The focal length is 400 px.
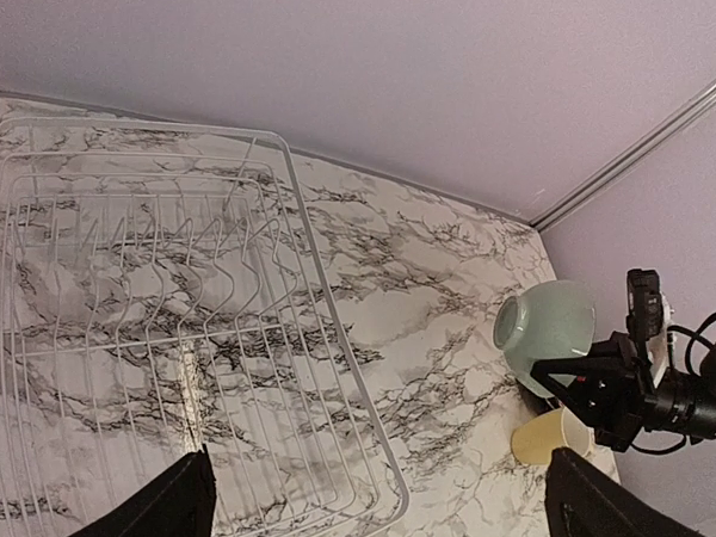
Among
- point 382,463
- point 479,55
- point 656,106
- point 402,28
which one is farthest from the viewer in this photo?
point 656,106

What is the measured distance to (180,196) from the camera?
17.89 inches

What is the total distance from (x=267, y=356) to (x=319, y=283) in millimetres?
124

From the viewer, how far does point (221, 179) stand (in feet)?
1.65

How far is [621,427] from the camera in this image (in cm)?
26.5

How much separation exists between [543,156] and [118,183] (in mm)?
749

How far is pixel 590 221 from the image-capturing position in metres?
0.85

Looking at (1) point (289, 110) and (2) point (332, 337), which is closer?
(2) point (332, 337)

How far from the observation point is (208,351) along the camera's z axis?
38.7cm

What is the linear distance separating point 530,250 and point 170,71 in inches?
31.39

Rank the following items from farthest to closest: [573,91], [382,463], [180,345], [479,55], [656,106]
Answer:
1. [656,106]
2. [573,91]
3. [479,55]
4. [382,463]
5. [180,345]

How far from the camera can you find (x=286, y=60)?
0.48 meters

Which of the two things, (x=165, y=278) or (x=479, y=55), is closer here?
(x=165, y=278)

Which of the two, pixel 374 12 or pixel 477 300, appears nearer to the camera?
pixel 374 12

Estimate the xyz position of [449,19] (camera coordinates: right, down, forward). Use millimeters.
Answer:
(119, -333, 459)

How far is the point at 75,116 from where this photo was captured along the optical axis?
0.42 meters

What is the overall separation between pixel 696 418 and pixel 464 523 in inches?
12.29

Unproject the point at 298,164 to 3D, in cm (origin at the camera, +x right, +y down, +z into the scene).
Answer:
(-9.0, -15.8, 59.6)

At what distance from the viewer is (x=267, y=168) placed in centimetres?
55.7

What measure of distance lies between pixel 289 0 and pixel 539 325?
17.81 inches

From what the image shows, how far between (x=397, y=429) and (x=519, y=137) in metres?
0.56

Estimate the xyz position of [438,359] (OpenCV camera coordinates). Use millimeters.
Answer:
(112, 128, 547)

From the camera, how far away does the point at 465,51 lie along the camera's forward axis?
50.8cm
